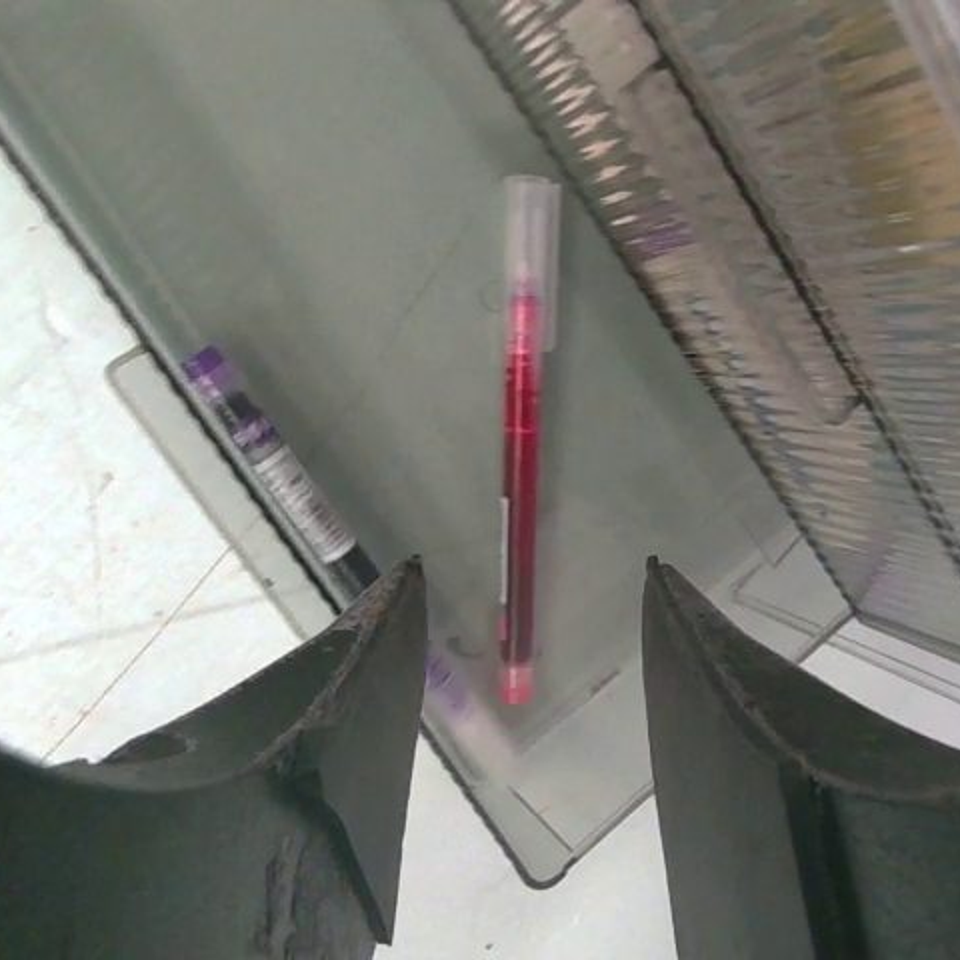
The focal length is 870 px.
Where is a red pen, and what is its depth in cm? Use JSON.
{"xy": [533, 195], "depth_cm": 22.3}
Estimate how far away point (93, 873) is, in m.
0.043
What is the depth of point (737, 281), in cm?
16.1
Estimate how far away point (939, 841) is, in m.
0.045
